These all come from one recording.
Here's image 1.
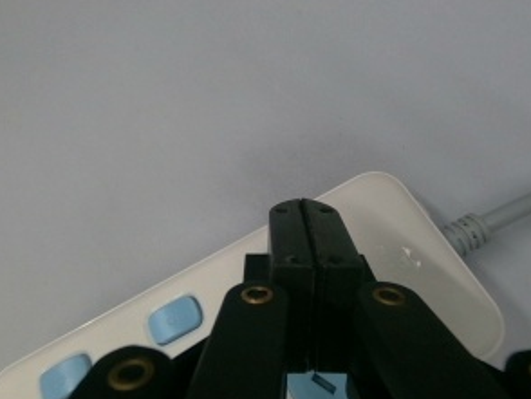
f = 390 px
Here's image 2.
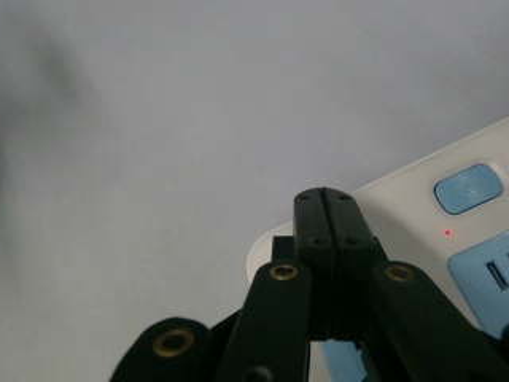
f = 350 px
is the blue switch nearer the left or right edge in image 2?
Right
